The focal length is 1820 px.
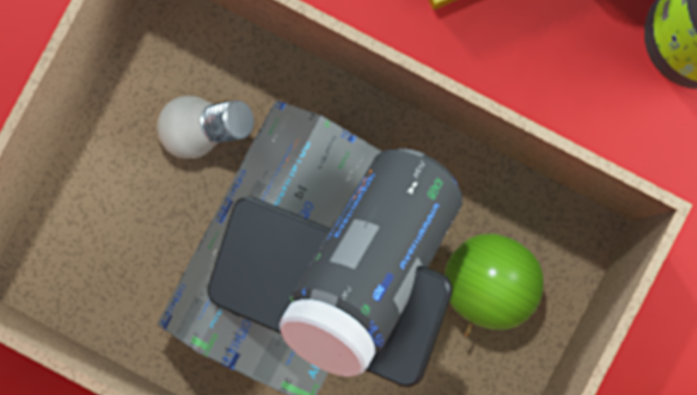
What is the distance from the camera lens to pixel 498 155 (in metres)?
1.241

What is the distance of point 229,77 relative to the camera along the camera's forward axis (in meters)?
1.243

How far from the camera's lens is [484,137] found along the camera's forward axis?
3.953 feet

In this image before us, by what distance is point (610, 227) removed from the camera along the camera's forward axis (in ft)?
4.066

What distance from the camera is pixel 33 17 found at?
49.08 inches

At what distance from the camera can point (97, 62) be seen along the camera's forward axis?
121.9 centimetres

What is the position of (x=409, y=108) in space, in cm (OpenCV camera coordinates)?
(4.2, -6.1, 124.2)

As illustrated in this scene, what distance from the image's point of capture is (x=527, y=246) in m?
1.238

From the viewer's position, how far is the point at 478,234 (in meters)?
1.238

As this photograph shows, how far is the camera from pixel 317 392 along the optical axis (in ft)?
3.863
